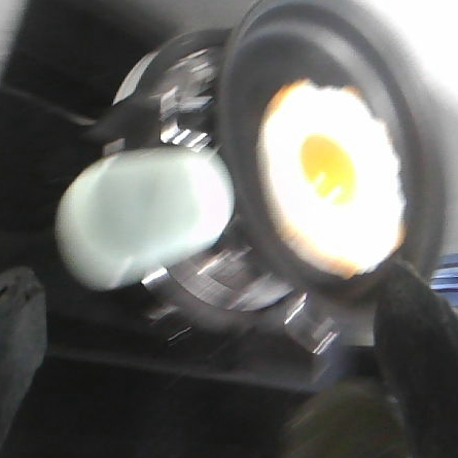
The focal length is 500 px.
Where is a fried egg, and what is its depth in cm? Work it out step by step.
Position in the image: (326, 154)
Edge pixels: (305, 80), (358, 274)
Span in the image = √((358 − 305)² + (274 − 80)²) = 201 px
Real span ≈ 10.5 cm
Depth = focal length × real span ÷ span in the image = 500 × 10.5 ÷ 201 = 26.1 cm
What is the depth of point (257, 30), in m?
0.233
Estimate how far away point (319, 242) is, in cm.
24.6
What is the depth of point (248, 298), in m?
0.291
